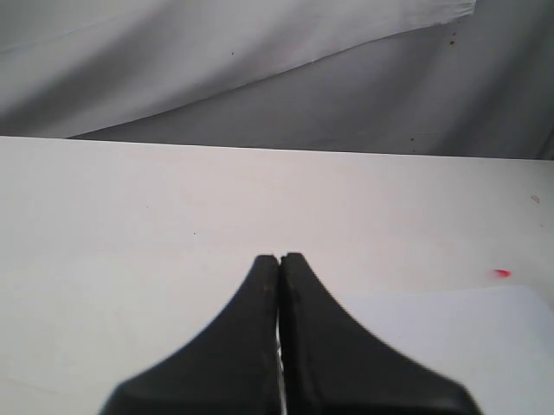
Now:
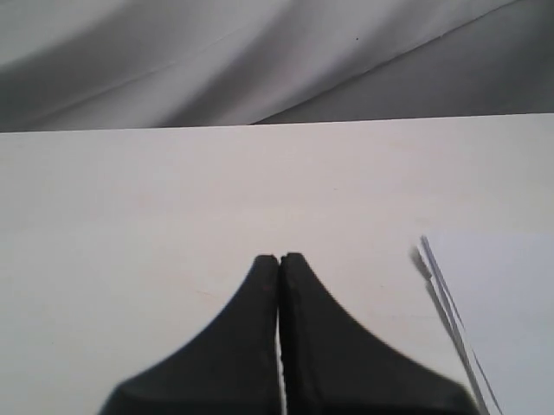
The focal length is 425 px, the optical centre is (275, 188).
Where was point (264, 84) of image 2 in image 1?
[128, 85]
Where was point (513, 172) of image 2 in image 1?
[362, 220]
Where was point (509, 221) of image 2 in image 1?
[354, 277]
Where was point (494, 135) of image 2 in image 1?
[349, 176]
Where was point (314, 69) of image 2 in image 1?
[186, 77]
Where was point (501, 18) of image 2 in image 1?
[365, 53]
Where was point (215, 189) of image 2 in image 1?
[50, 231]
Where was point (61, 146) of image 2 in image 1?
out of view
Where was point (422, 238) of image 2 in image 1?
hidden
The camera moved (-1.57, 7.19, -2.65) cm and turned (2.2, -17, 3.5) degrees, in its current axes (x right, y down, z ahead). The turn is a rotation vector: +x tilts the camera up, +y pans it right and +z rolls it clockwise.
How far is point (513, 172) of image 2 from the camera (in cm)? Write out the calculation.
In image 1: (362, 220)
Lens distortion: small
Corrected for the turn = (362, 220) rotated by (-2.2, 17, -3.5) degrees = (510, 231)
Parallax in y = 231 - 172 = 59 px
Pixels from centre = 231 - 188 = 43 px
Depth = (focal length * move down - pixels from centre * move ahead) / parallax = (425 * 7.19 - 43 * (-2.65)) / 59 = (3055.75 - (-113.95)) / 59 = 3169.7 / 59 = 53.7 cm
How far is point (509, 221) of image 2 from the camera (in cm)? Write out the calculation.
In image 1: (354, 277)
Lens distortion: small
Corrected for the turn = (354, 277) rotated by (-2.2, 17, -3.5) degrees = (505, 295)
Parallax in y = 295 - 221 = 74 px
Pixels from centre = 295 - 188 = 107 px
Depth = (focal length * move down - pixels from centre * move ahead) / parallax = (425 * 7.19 - 107 * (-2.65)) / 74 = (3055.75 - (-283.55)) / 74 = 3339.3 / 74 = 45.1 cm
